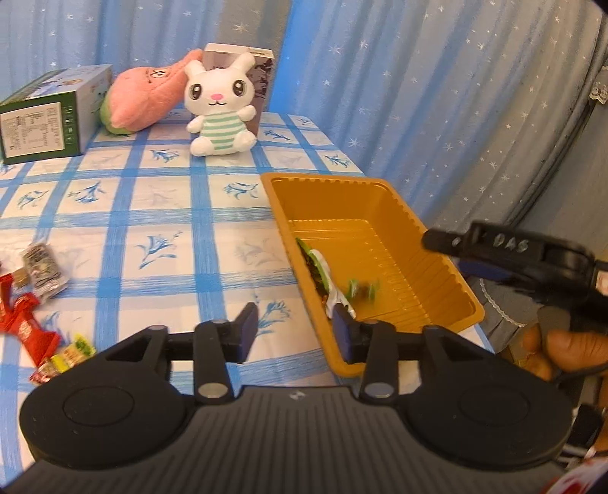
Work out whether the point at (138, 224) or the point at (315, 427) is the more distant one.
The point at (138, 224) is further away.
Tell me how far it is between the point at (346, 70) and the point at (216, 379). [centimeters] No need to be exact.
My estimate is 82 cm.
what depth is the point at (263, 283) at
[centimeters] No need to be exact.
Its depth is about 33 cm.
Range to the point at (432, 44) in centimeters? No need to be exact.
Its depth is about 58 cm.
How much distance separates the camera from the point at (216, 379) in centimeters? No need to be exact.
6 cm, roughly.
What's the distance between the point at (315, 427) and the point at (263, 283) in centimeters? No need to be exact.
Around 28 cm, point to point.
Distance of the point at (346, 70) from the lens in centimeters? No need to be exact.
Its depth is about 68 cm.
